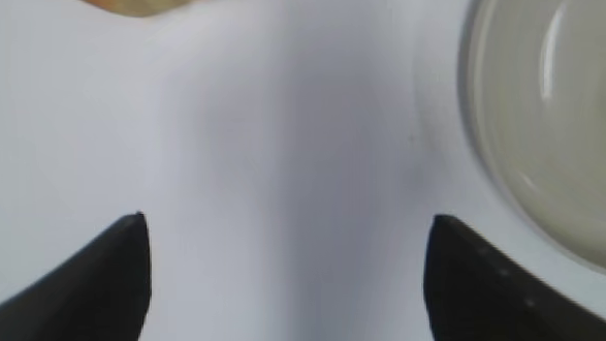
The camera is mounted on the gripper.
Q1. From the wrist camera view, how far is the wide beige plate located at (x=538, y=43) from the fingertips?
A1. Around 184 millimetres

